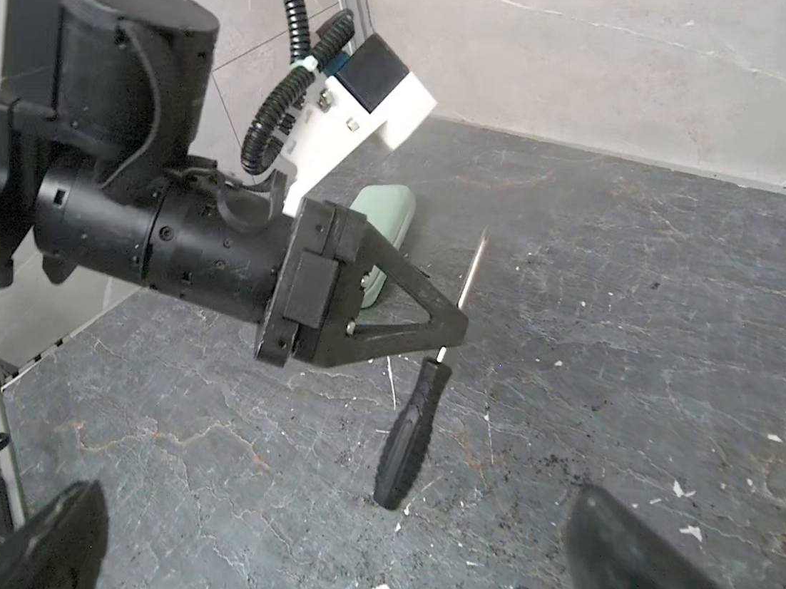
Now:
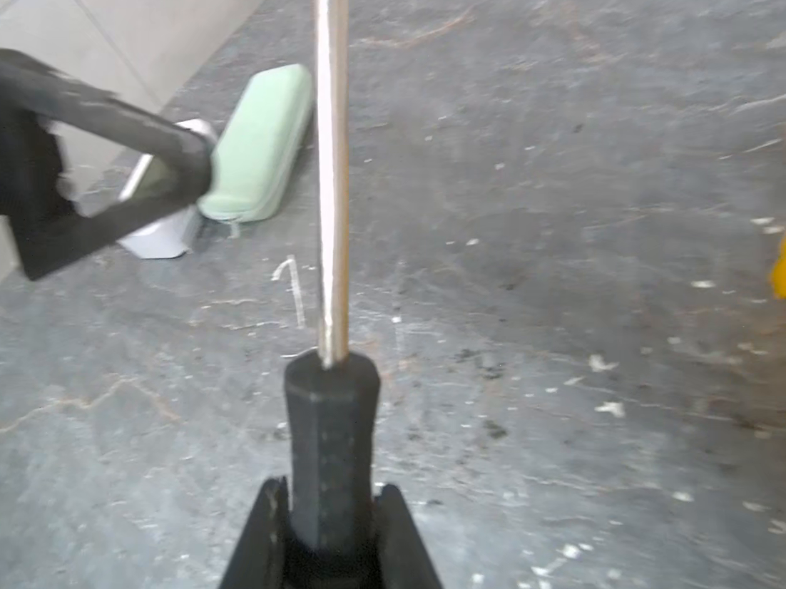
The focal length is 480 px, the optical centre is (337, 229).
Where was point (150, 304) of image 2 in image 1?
[248, 361]
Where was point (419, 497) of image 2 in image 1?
[509, 581]
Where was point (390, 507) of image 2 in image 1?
on the gripper
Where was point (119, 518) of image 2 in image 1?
[207, 552]
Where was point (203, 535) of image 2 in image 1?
[292, 581]
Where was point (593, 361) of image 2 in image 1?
[675, 487]
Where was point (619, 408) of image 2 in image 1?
[700, 533]
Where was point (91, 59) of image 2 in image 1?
[219, 146]
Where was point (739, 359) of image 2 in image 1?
out of view
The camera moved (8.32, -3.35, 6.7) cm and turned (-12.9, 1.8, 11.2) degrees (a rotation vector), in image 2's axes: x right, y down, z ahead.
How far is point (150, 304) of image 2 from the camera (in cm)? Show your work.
In image 1: (248, 361)
Lens distortion: small
With the camera's turn undone = (248, 361) rotated by (12.9, -1.8, -11.2) degrees = (252, 266)
Parallax in x = 252 - 150 = 102 px
Pixels from centre = 252 - 337 = -85 px
Depth = (focal length * move right - pixels from centre * move ahead) / parallax = (480 * 8.32 - (-85) * 6.7) / 102 = (3993.6 - (-569.5)) / 102 = 4563.1 / 102 = 44.7 cm
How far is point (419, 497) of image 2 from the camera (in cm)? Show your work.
In image 1: (509, 581)
Lens distortion: small, but non-square pixels can throw off triangulation
Depth by eye: about 27.9 cm
